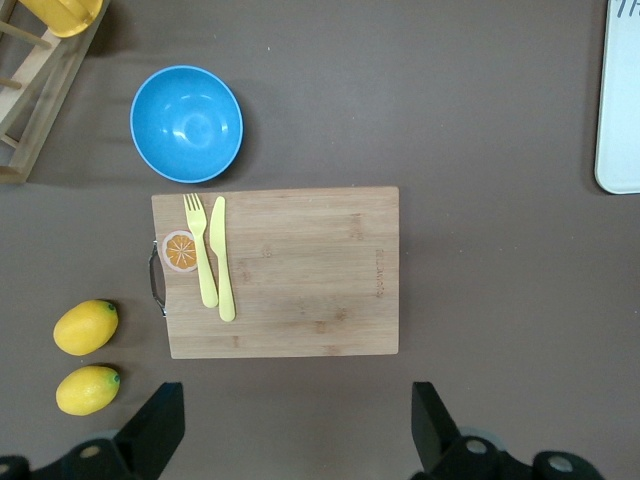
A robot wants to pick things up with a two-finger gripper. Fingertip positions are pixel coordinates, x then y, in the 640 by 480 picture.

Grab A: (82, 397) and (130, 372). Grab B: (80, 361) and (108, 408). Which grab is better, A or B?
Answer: B

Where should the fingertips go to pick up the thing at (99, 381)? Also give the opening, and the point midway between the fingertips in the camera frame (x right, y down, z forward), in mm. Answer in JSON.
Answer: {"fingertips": [[68, 365], [113, 407]], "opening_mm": 88, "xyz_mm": [-335, 206, 555]}

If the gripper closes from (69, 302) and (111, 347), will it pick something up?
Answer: Yes

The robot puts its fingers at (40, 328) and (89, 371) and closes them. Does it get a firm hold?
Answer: No

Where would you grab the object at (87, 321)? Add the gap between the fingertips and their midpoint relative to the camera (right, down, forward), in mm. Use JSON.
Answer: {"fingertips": [[71, 300], [109, 349]], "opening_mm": 84, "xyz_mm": [-324, 113, 536]}

